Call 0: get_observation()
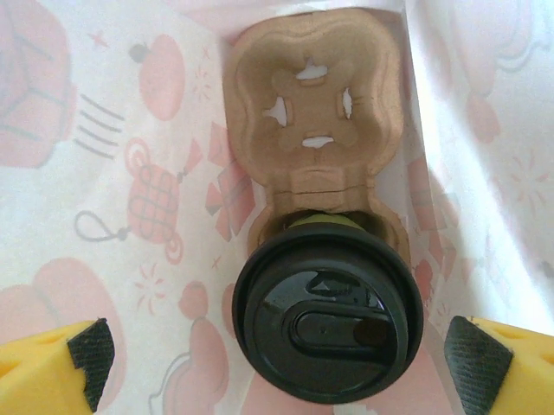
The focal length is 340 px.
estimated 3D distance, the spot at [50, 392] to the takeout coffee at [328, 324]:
4.2 inches
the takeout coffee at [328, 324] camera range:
5.8 inches
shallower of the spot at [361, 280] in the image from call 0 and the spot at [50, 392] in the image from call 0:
The spot at [50, 392] in the image from call 0
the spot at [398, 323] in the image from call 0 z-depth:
5.5 inches
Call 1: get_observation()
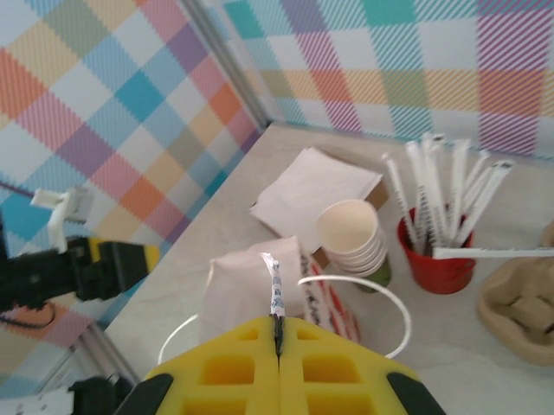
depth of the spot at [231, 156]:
40.4 inches
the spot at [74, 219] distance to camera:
15.6 inches
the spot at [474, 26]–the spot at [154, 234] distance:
32.0 inches
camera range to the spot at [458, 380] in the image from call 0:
3.4 inches
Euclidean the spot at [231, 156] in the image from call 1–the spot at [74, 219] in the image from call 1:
26.0 inches
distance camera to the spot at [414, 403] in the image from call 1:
2.1 inches
